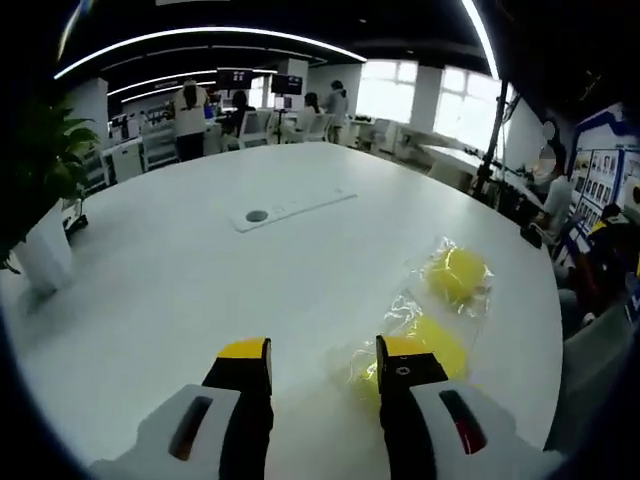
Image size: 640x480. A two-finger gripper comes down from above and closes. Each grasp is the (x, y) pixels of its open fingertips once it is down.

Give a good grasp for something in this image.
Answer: [[431, 263], [477, 295]]

